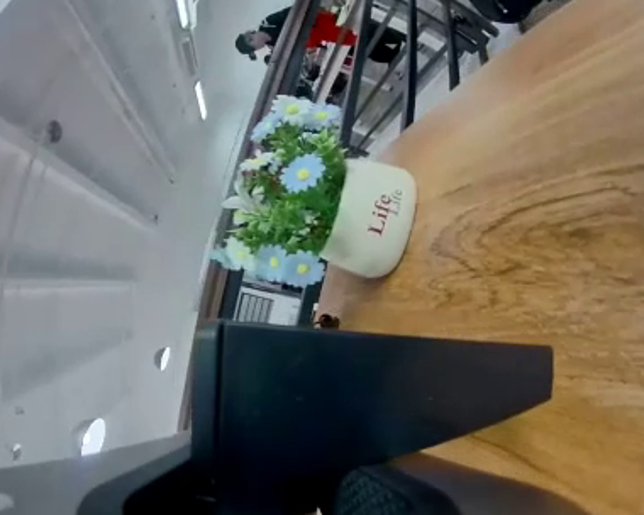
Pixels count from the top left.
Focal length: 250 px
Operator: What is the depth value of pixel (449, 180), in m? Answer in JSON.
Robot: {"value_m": 0.227}
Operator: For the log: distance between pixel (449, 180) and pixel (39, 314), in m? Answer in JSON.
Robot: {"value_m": 4.116}
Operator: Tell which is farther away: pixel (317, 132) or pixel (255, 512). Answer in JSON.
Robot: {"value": "pixel (317, 132)"}
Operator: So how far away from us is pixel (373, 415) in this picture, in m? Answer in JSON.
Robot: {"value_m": 0.071}
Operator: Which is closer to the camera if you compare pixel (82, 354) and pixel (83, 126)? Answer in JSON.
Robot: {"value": "pixel (83, 126)"}
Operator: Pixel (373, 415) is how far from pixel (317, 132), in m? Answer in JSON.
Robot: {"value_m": 0.233}
